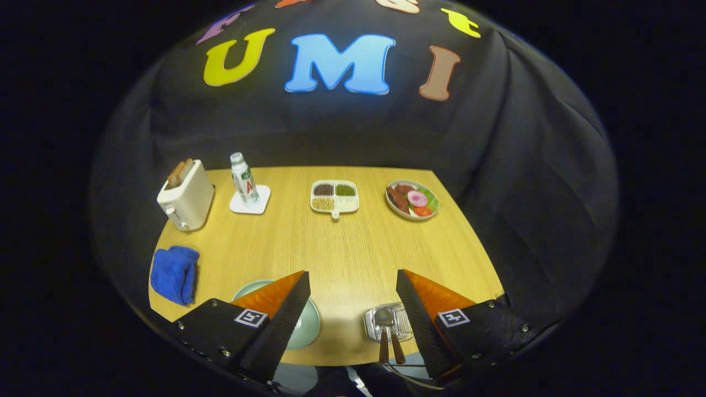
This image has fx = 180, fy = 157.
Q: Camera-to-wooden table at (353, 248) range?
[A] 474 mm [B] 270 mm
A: [A] 474 mm
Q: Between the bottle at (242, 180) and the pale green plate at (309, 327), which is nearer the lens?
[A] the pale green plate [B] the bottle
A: [A] the pale green plate
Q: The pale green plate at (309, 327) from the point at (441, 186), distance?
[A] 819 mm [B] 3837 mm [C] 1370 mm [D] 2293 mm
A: [A] 819 mm
